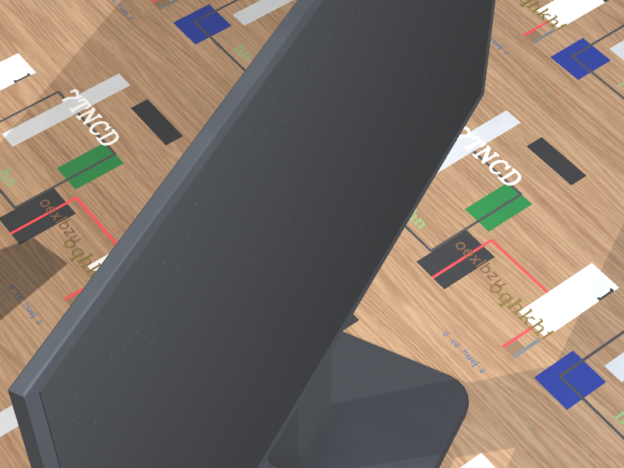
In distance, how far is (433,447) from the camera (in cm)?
115.6

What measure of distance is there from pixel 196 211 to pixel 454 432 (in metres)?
0.51

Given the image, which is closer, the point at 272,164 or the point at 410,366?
the point at 272,164

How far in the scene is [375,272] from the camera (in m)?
1.09

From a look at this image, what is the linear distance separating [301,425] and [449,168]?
35.0 cm

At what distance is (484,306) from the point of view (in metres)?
1.25

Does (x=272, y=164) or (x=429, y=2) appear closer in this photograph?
(x=272, y=164)

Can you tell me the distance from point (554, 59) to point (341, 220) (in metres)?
0.55

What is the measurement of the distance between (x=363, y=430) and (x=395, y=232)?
0.17 m

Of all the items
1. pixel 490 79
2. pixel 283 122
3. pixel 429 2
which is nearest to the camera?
pixel 283 122

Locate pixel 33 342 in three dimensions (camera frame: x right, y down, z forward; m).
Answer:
(-0.229, 0.089, 1.231)

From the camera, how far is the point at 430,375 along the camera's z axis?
1.20 meters

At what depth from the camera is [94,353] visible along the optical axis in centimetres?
66.6

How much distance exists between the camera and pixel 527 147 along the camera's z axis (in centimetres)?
136.2

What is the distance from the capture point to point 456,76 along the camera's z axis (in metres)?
1.10

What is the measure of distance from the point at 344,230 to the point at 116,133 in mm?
461

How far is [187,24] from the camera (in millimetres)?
1464

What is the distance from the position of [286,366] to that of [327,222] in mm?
101

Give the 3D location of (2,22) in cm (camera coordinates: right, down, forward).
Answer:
(-30.3, -20.8, 146.7)

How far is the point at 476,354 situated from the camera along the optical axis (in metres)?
1.22

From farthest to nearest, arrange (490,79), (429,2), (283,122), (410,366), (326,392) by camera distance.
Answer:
(490,79) > (410,366) > (326,392) > (429,2) > (283,122)

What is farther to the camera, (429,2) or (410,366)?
(410,366)

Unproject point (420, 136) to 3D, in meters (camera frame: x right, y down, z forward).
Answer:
(0.077, -0.070, 1.064)
